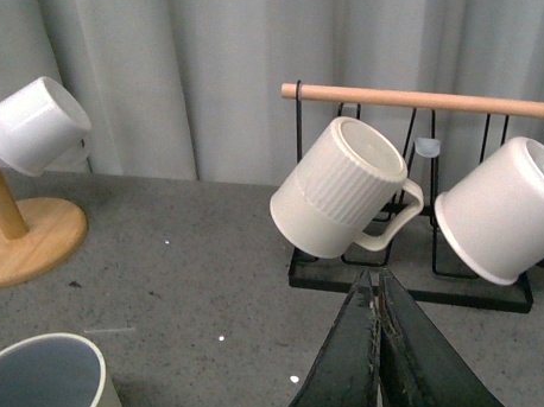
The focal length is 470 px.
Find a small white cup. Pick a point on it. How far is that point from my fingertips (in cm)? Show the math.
Where the fingertips would meet: at (361, 279), depth ≈ 10.0 cm
Small white cup: at (353, 170), depth ≈ 35.3 cm
Ahead = object depth - fingertip depth = 35.3 - 10.0 = 25.3 cm
Right of the fingertips ≈ 1.4 cm
Down from the fingertips ≈ -2.5 cm
Straight-line distance = √(ahead² + right² + down²) = √(25.3² + 1.4² + (-2.5)²) = 25.5 cm
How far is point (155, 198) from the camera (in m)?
0.571
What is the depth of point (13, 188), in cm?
58.4
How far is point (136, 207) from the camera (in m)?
0.557
